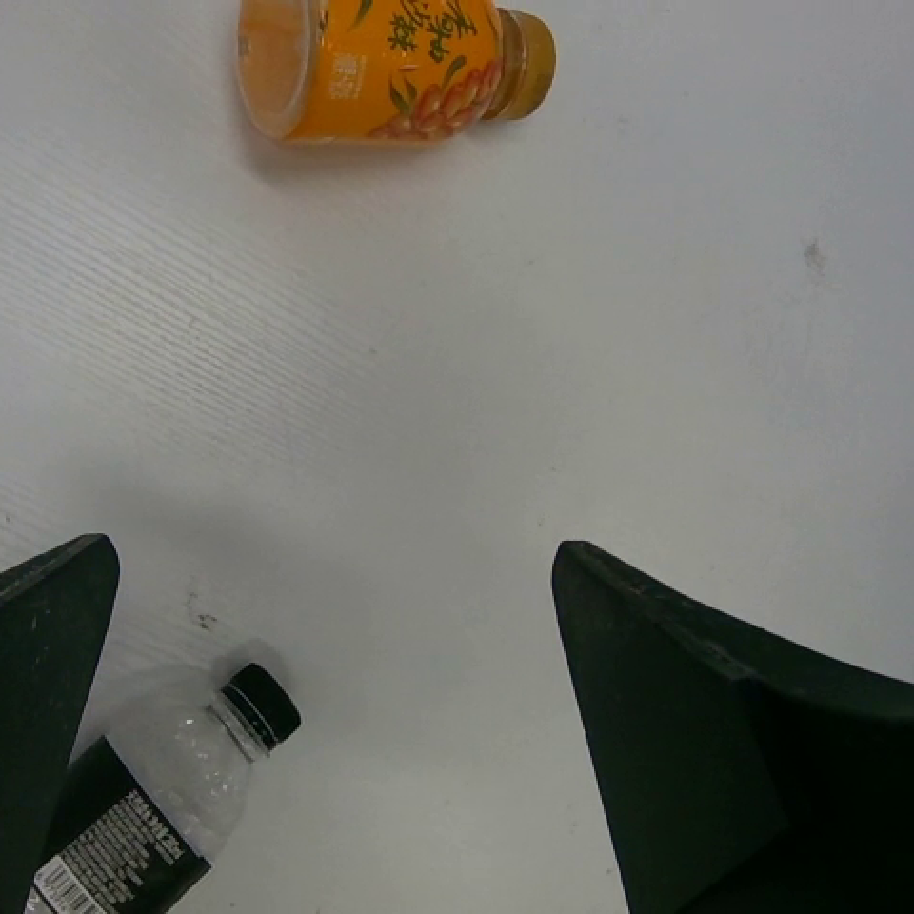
If the black-capped bottle seen at x=168, y=791 is struck on the side facing toward the orange bottle seen at x=387, y=67, which way does it get knocked from the camera's view, left or right?
left
Once the photo is flipped top to bottom, which side of the frame holds the black-capped bottle seen at x=168, y=791, left or right?
left
Suppose the image is mirrored top-to-bottom; is the black-capped bottle seen at x=168, y=791 then positioned higher in it than the orange bottle seen at x=387, y=67?
yes
